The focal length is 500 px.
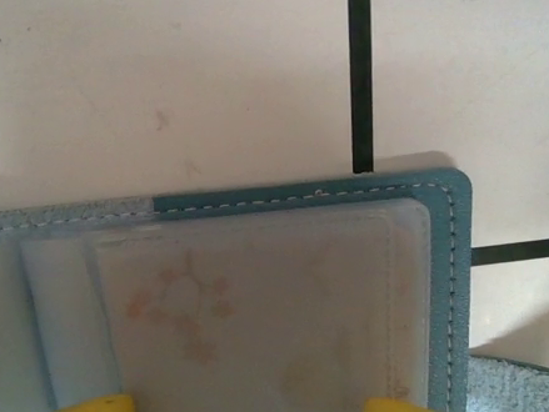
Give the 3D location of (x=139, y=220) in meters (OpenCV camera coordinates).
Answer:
(-0.024, 0.003, 0.086)

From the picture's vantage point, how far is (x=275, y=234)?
0.088 meters

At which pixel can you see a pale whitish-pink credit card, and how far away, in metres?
(256, 312), 0.090 metres

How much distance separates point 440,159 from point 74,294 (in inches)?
2.81

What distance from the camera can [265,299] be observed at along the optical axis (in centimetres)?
8.9

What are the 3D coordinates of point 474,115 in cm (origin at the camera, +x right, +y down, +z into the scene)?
(3.6, -1.6, 9.4)

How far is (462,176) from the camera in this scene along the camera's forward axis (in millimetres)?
94

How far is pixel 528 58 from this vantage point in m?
0.093

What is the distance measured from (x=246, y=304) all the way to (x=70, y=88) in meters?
0.048

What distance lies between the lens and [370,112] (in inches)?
3.58

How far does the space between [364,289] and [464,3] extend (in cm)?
5.2

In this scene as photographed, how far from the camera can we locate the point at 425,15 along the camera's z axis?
0.290ft

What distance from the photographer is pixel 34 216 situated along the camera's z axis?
0.086 meters

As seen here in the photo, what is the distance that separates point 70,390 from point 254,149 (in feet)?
0.188

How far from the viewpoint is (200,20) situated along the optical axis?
0.274 feet
